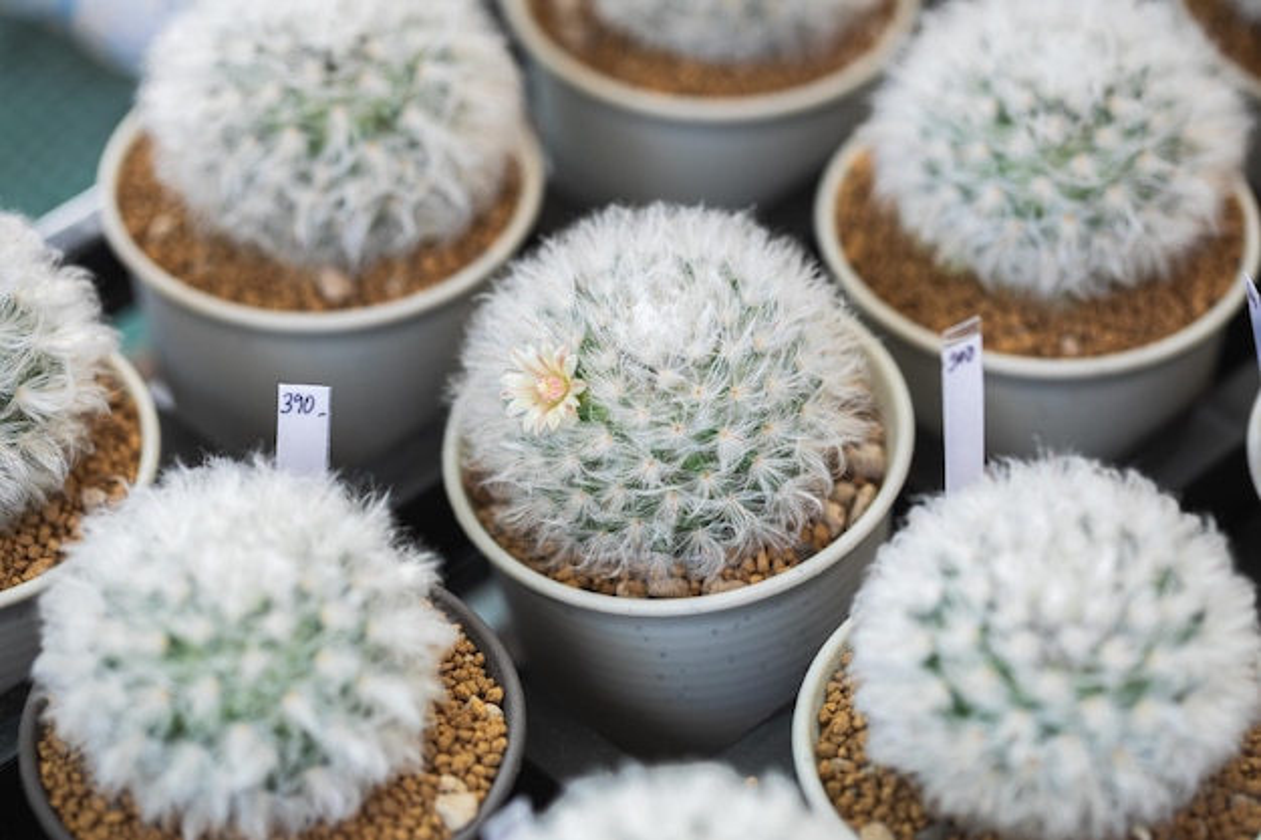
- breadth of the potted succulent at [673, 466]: 93 millimetres
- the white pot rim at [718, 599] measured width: 87 millimetres
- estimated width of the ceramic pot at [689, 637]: 89 millimetres
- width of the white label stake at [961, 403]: 9 millimetres
